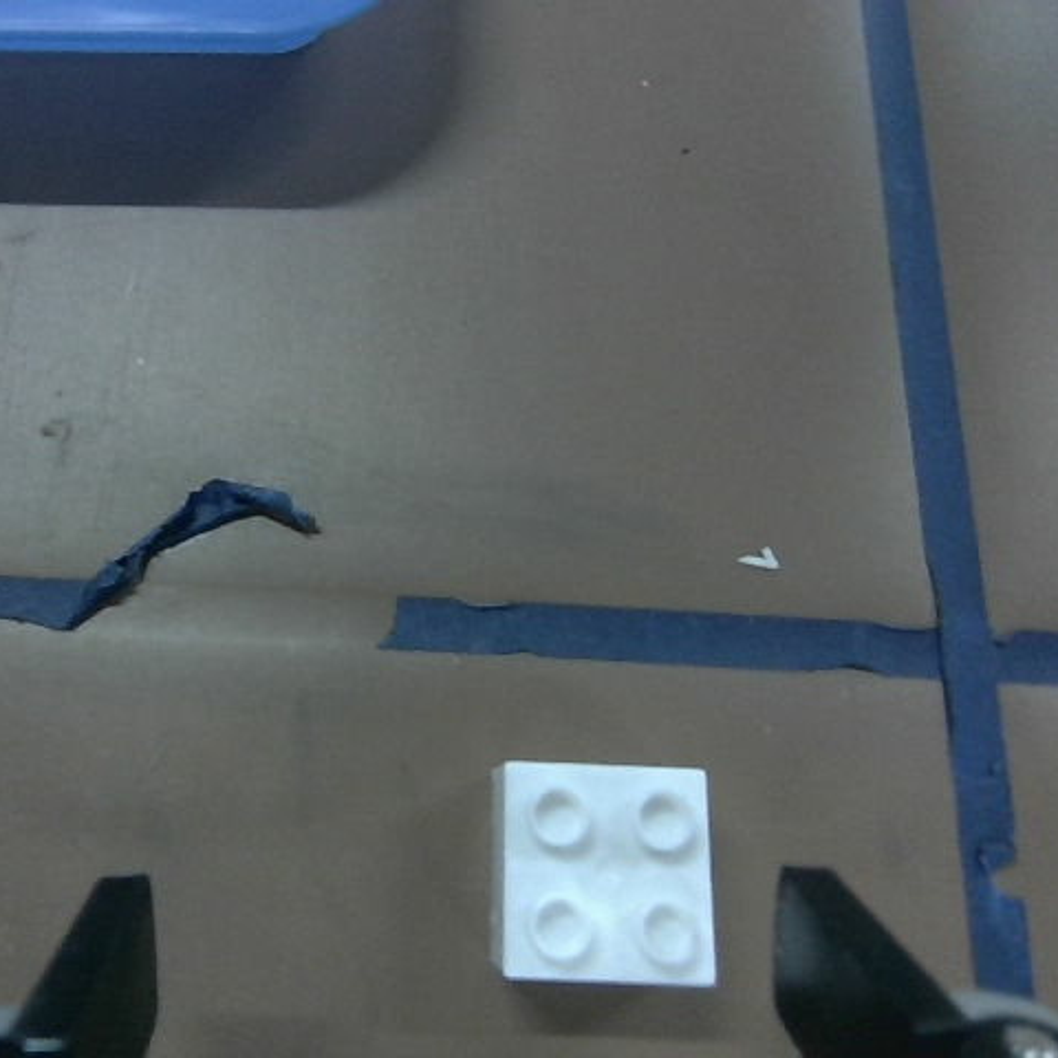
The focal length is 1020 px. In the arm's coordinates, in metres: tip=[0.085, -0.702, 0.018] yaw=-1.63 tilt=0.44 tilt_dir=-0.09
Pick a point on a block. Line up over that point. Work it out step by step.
Block: at (602, 887)
Going straight down, the gripper lands at: (454, 904)
Error right in the picture ≈ 0.021 m
Error up in the picture ≈ 0.002 m
Picture right, in the arm's axes = (cos(yaw), sin(yaw)) = (cos(-1.63), sin(-1.63)) = (-0.059, -0.998)
Picture up, in the arm's axes = (-sin(yaw), cos(yaw)) = (0.998, -0.059)
Move = error right * picture right + error up * picture up = 0.021 * (-0.059, -0.998) + 0.002 * (0.998, -0.059) = (0.001, -0.021) m
New position = tip + move = (0.085, -0.702) + (0.001, -0.021) = (0.086, -0.723) m
Length of the move = sqrt(0.001^2 + (-0.021)^2) = 0.021 m
Already lined up (within 0.02 m)? 0.021 >= 0.02, so no
